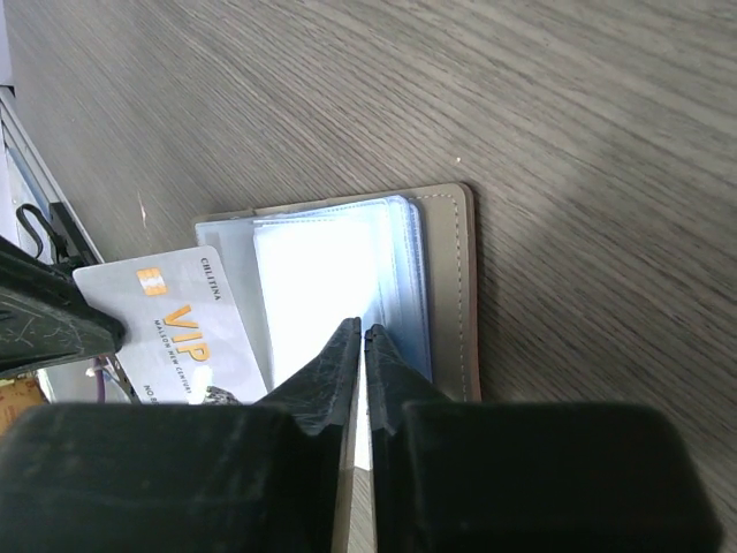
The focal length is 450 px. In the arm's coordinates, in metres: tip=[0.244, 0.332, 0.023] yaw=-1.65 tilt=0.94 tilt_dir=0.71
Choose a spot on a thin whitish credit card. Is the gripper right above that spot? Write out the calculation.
Thin whitish credit card: pixel (188, 345)
Spot straight below the gripper: (361, 330)
Gap right in the image ≈ -0.072 m
Gap up in the image ≈ -0.020 m
Image right, in the arm's axes = (cos(yaw), sin(yaw)) = (cos(-1.65), sin(-1.65)) = (-0.079, -0.997)
Image up, in the arm's axes = (-sin(yaw), cos(yaw)) = (0.997, -0.079)
Move = gap right · image right + gap up · image up = -0.072 · (-0.079, -0.997) + (-0.020) · (0.997, -0.079) = (-0.014, 0.073) m
Goal = tip + move = (0.244, 0.332) + (-0.014, 0.073) = (0.230, 0.405) m
Length of the move = √((-0.014)² + 0.073²) = 0.074 m
Lined up (within 0.02 m)? 0.074 ≥ 0.02, so no
